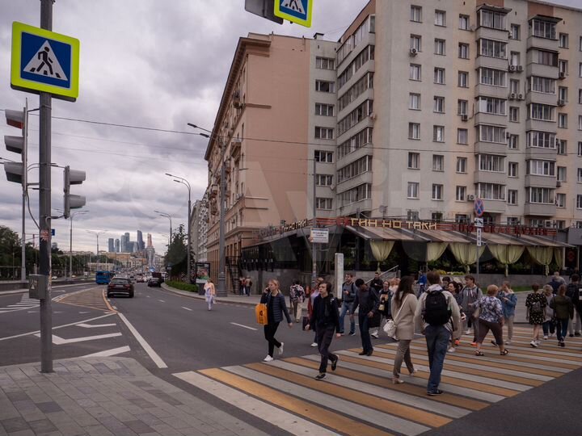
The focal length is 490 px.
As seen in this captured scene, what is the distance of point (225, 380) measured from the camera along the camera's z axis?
855cm

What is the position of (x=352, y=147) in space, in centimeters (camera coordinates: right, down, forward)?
(588, -672, 4697)

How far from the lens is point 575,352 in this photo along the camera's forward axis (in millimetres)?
11742

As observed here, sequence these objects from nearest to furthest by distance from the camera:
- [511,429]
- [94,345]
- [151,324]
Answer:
[511,429]
[94,345]
[151,324]

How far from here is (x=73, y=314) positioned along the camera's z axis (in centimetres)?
2078

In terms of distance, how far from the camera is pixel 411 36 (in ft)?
140

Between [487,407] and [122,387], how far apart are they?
5382mm

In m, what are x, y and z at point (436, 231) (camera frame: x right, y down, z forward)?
(10.74, 0.99, 36.56)

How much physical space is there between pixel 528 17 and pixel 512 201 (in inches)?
686

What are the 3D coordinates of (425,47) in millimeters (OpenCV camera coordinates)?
(11678, -14834, 42875)

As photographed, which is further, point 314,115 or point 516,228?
point 314,115

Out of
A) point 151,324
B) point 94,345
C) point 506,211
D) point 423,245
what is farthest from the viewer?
point 506,211

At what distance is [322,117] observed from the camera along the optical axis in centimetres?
5125

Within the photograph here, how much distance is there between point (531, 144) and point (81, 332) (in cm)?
4311

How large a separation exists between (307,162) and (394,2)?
1667 centimetres

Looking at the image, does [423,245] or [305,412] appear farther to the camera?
[423,245]

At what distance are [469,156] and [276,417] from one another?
41.5 m

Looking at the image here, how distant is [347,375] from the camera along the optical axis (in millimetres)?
9094

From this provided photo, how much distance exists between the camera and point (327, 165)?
169ft

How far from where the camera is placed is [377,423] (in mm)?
6227

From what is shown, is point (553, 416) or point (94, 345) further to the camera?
point (94, 345)

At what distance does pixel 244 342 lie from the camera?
1317cm

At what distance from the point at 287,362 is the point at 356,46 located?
40.8m
